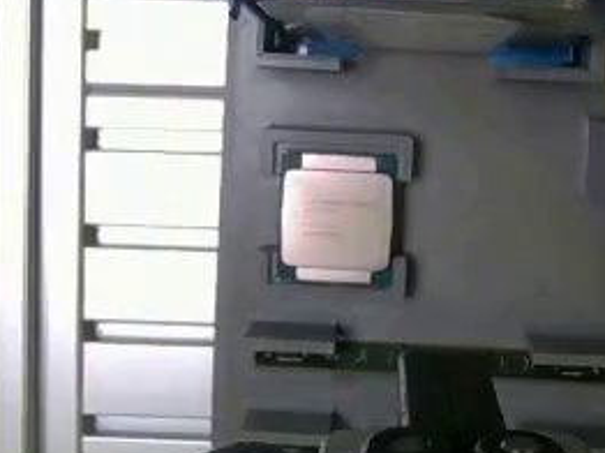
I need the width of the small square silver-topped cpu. 4.1 centimeters
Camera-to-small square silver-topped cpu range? 34.7 centimeters
